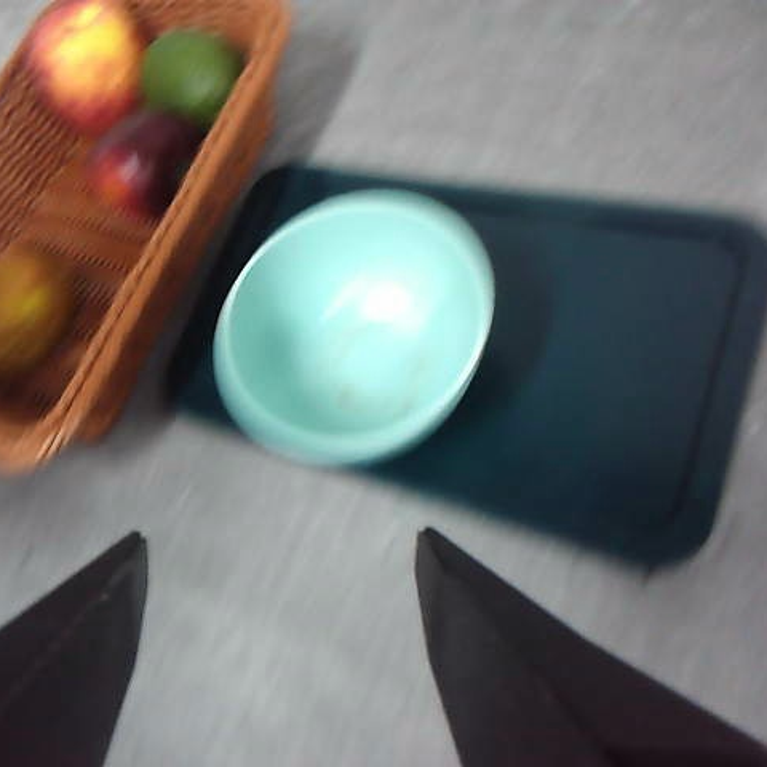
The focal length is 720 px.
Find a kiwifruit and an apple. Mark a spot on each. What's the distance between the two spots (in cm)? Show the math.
Kiwifruit: pixel (10, 309), depth ≈ 40.1 cm
Apple: pixel (87, 56), depth ≈ 43.6 cm
Gap in the image plane ≈ 15.9 cm
Depth gap = 43.6 - 40.1 = 3.5 cm
Total distance = √(gap in the image plane² + depth gap²) = √(15.9² + 3.5²) = 16.3 cm
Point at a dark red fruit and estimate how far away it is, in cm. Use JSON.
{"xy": [141, 160], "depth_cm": 39.4}
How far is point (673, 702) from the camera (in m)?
0.07
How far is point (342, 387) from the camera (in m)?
0.36
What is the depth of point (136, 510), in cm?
38.0
